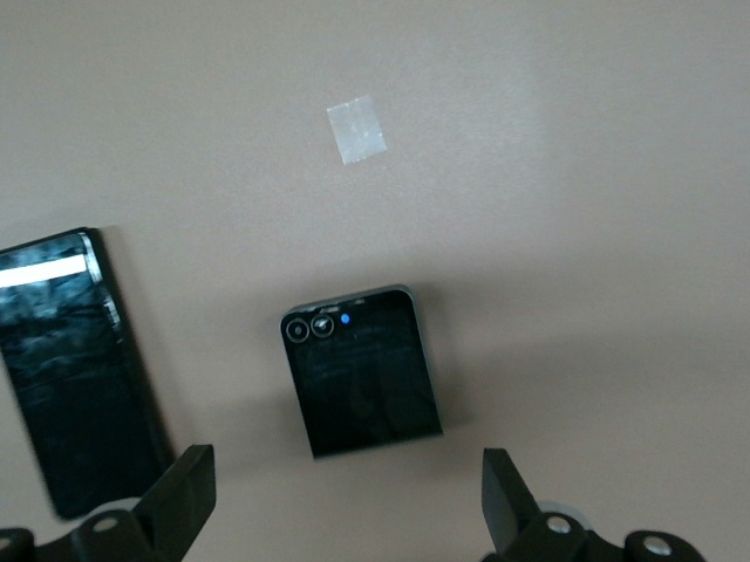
Ignore everything else; how wide is the small black phone? Tell me briefly.
It's about 6.9 centimetres across.
How far is the small black phone at (363, 375) to the slab at (77, 375)? Tell me briefly.
About 15.8 centimetres.
Tell me the distance from the viewpoint to the slab. Tell me briefly.
24.7 centimetres from the camera.
How far into the scene is the small black phone, counting from the camera? Tell me briefly.
23.5 centimetres, roughly.
